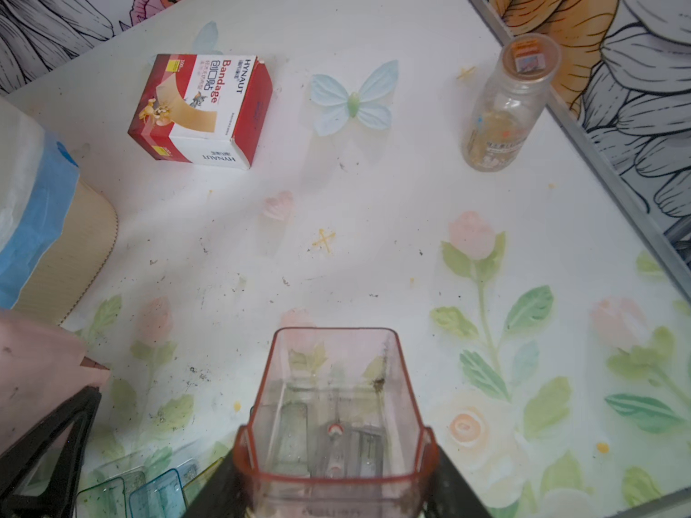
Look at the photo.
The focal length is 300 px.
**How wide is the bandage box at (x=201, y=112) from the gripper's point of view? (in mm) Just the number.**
140

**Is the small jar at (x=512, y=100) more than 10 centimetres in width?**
no

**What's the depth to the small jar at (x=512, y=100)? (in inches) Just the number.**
9.1

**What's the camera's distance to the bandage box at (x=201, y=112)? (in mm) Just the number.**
328

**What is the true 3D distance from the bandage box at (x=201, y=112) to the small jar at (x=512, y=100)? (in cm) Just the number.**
29.7

